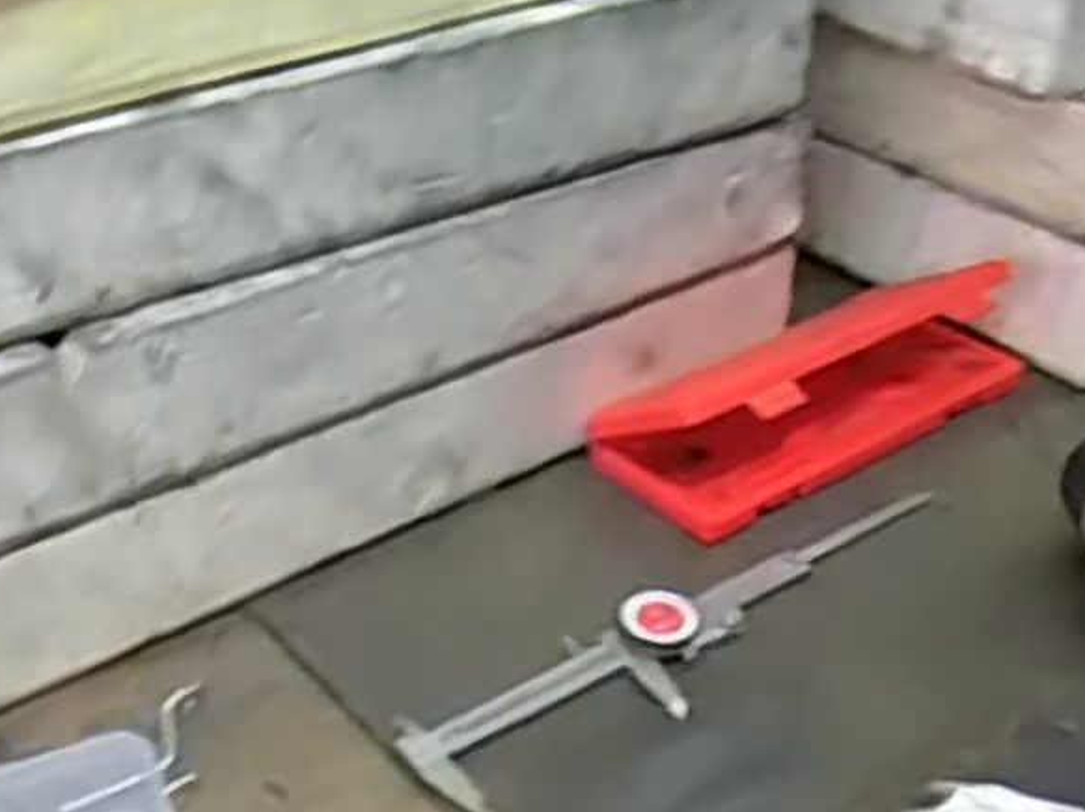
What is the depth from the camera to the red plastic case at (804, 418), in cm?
83.0
